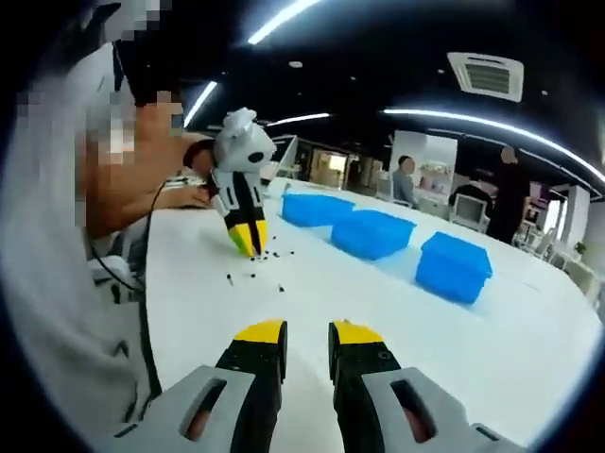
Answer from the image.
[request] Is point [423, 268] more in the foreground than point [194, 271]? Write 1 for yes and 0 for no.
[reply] 0
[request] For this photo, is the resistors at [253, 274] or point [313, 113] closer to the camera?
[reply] The resistors at [253, 274].
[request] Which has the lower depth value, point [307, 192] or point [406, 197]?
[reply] Point [307, 192].
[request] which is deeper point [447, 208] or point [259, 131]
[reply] Point [447, 208].
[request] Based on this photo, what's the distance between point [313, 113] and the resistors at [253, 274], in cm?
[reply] About 506.4 cm.
